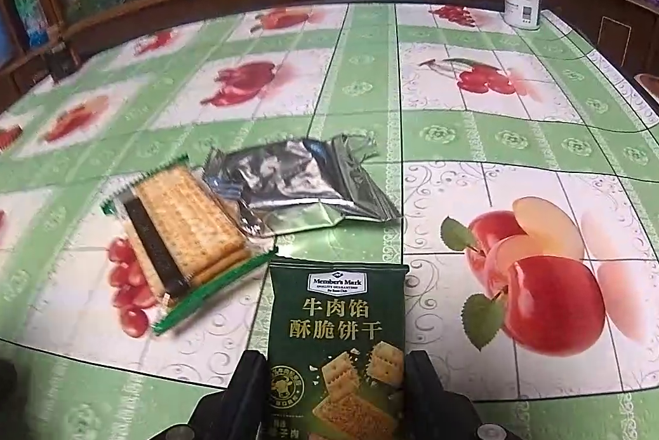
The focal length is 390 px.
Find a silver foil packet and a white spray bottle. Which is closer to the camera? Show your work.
Silver foil packet: at (295, 185), depth: about 17.5 cm
White spray bottle: at (517, 15), depth: about 35.5 cm
Depths: 17.5 < 35.5
Answer: silver foil packet
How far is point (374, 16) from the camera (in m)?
0.397
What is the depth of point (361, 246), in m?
0.179
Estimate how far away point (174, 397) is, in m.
0.140
